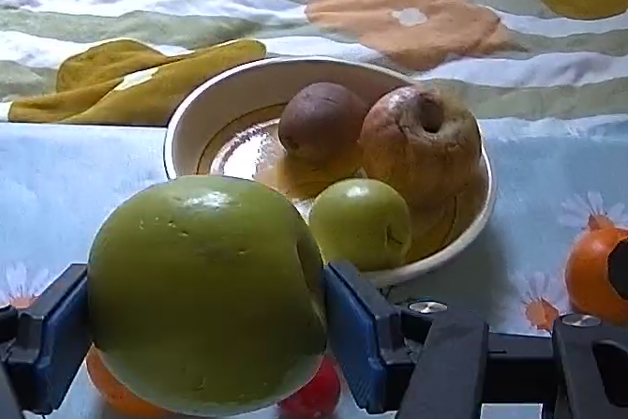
Query: What gripper opening do I need for the green apple near (203, 276)? Measure in millimetres.
Result: 44 mm
Query: Give me the range from the camera to the orange near (589, 289). Measure in millimetres.
Result: 342 mm
Query: Now determine: the brown apple near (422, 144) or the bowl, which is farther from the camera?
Result: the bowl
Query: Looking at this photo, what's the depth of the green apple near (203, 276)? Measure in millimetres.
Result: 122 mm
